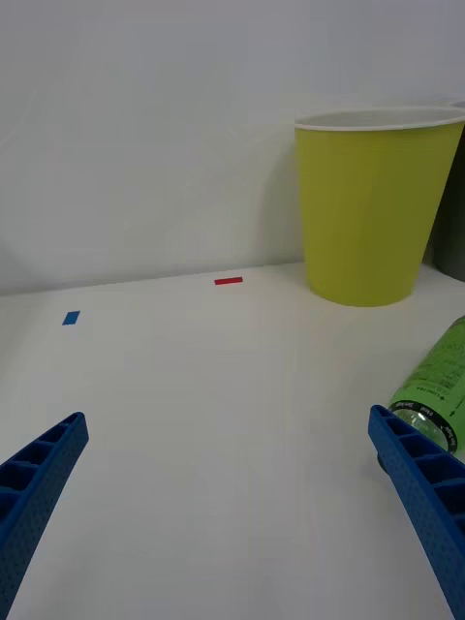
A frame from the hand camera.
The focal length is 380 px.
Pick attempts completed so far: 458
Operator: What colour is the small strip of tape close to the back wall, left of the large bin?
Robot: The strip of tape is red.
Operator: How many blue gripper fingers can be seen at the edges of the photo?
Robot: There are two blue gripper fingers.
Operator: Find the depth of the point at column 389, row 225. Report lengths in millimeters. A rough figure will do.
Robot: It's about 452 mm away.
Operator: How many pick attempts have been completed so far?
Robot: 458 pick attempts
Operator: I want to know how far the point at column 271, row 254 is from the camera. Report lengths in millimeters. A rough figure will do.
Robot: 658 mm from the camera.
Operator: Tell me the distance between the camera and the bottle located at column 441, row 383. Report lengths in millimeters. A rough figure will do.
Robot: It's about 305 mm away.
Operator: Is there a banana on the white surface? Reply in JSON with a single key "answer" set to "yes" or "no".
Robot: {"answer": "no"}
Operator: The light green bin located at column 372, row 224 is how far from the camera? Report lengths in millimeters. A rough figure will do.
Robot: Maybe 453 mm.
